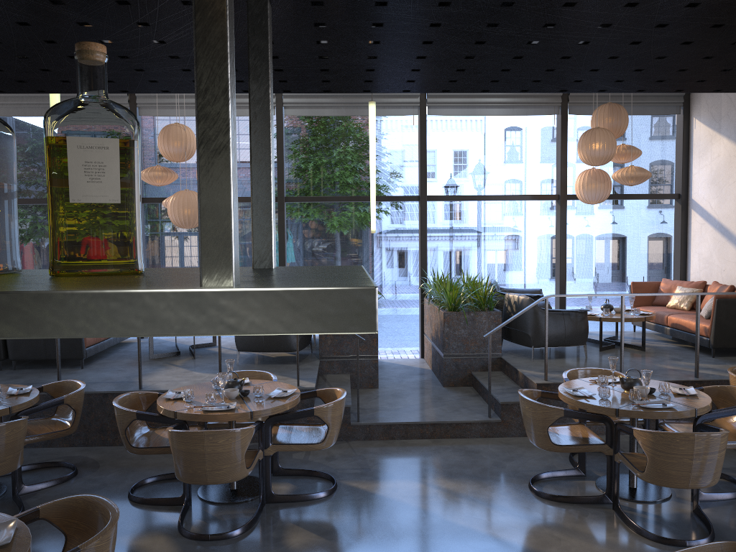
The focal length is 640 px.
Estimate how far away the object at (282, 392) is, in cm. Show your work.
Opposite edges: (267, 395), (297, 389)
Actual span ≈ 24.1 cm
Apparent span = √((297 - 267)² + (395 - 389)²) = 31 px
Distance = focal length · actual span / apparent span = 640 · 24.1 / 31 = 497.5 cm
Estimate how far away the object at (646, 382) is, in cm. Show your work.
Opposite edges: (651, 370), (647, 396)
Actual span ≈ 19.3 cm
Apparent span = √((651 - 647)² + (396 - 370)²) = 26 px
Distance = focal length · actual span / apparent span = 640 · 19.3 / 26 = 475.1 cm
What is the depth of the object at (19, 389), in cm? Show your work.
Opposite edges: (6, 391), (32, 389)
Actual span ≈ 21.0 cm
Apparent span = √((32 - 6)² + (391 - 389)²) = 26 px
Distance = focal length · actual span / apparent span = 640 · 21.0 / 26 = 516.9 cm
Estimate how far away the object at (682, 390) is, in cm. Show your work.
Opposite edges: (670, 388), (696, 393)
Actual span ≈ 21.1 cm
Apparent span = √((696 - 670)² + (393 - 388)²) = 26 px
Distance = focal length · actual span / apparent span = 640 · 21.1 / 26 = 519.4 cm
